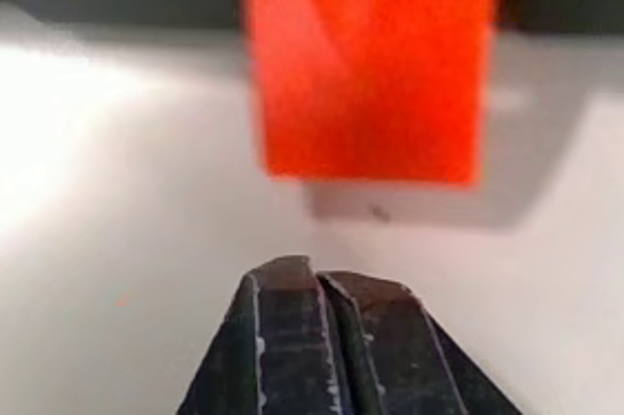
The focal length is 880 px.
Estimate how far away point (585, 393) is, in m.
0.106
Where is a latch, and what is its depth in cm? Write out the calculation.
Position in the image: (369, 5)
Edge pixels: (243, 6), (498, 6)
Size in the image = 498 - 243 = 255 px
Physical size ≈ 2.5 cm
Depth = focal length × physical size / size in the image = 880 × 2.5 / 255 = 8.6 cm
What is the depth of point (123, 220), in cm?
13.0
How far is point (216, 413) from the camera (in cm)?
6.9
